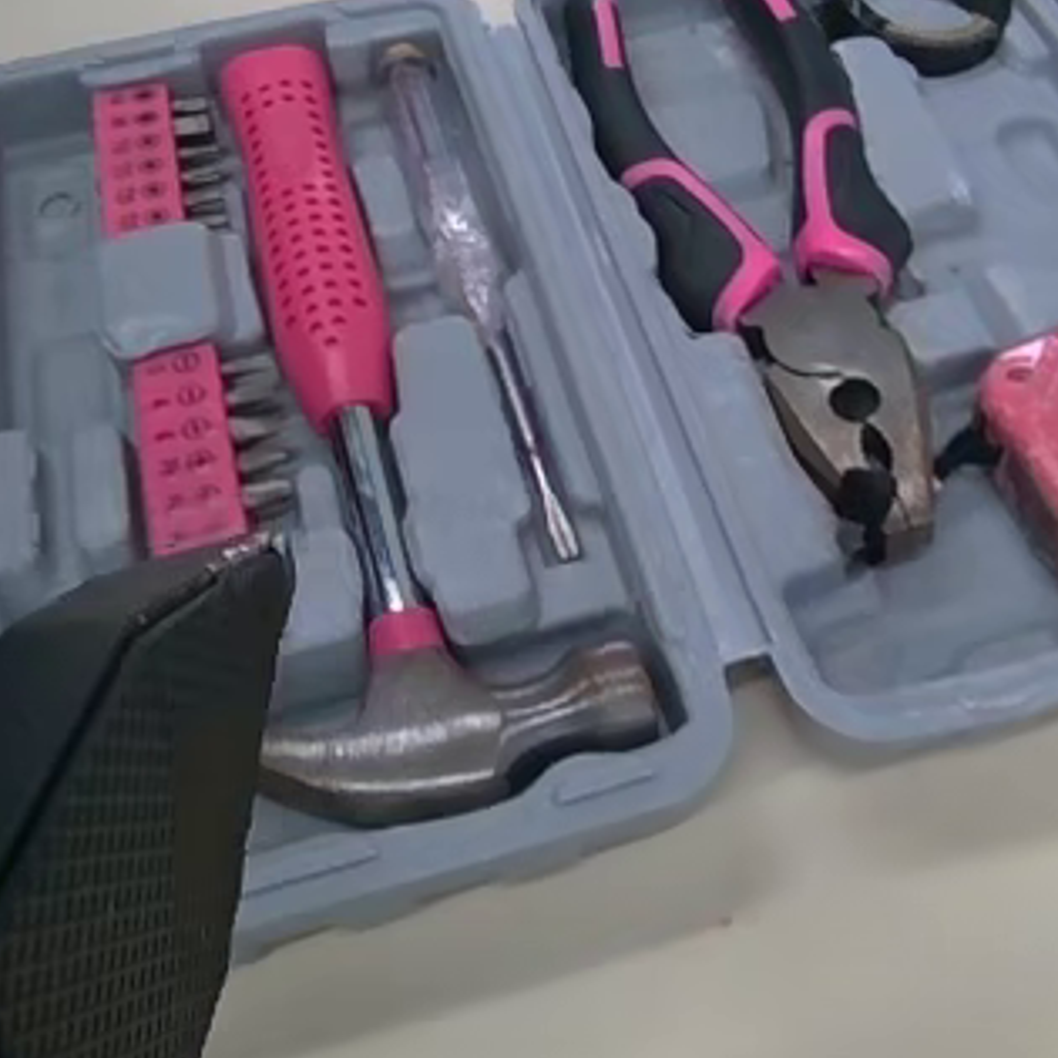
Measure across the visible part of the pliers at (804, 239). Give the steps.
Actual span ≈ 4.6 cm
Edge pixels: (675, 303), (886, 200)
Span in pixels = √((886 - 675)² + (303 - 200)²) = 235 px
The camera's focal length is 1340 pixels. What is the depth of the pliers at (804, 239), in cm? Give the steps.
Distance from the camera = focal length × actual span / span in pixels = 1340 × 4.6 / 235 = 26.2 cm
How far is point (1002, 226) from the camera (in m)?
0.268
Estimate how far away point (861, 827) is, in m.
0.209
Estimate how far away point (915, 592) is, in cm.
22.0
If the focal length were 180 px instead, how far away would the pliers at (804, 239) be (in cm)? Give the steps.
Distance from the camera = focal length × actual span / span in pixels = 180 × 4.6 / 235 = 3.5 cm
